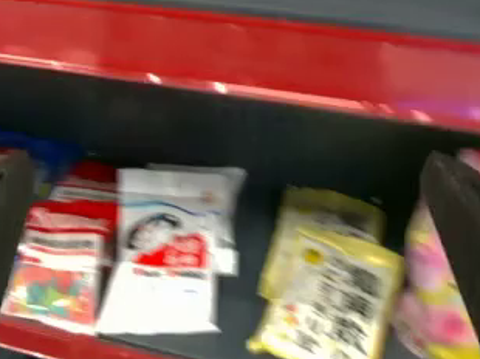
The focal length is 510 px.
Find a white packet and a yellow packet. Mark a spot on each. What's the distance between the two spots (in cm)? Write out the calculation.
White packet: pixel (161, 294), depth ≈ 60.1 cm
Yellow packet: pixel (327, 319), depth ≈ 57.5 cm
Offset across the image ≈ 18.9 cm
Depth offset = 60.1 - 57.5 = 2.6 cm
Straight-line distance = sqrt(offset across the image^2 + depth offset^2) = sqrt(18.9^2 + 2.6^2) = 19.1 cm
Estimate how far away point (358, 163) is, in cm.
68.0
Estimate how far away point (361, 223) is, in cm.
68.3
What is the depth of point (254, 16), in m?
0.255
